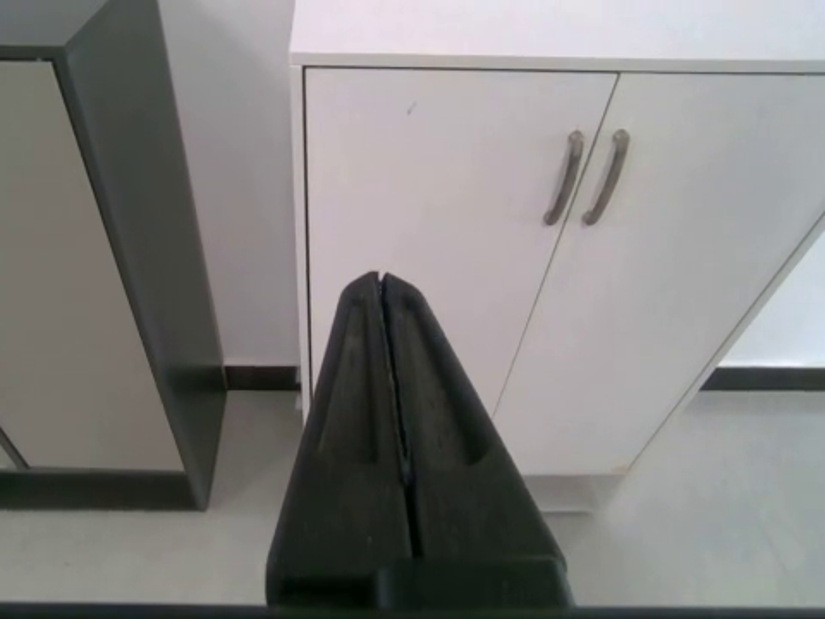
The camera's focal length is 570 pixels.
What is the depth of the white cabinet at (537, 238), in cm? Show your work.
Physical size ≈ 47.9 cm
Endpoints: (299, 238), (813, 238)
Size in the image = 813 − 299 = 514 px
Depth = focal length × physical size ÷ size in the image = 570 × 47.9 ÷ 514 = 53.1 cm
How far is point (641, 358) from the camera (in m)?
0.652
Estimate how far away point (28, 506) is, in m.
0.918
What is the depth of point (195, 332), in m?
0.821
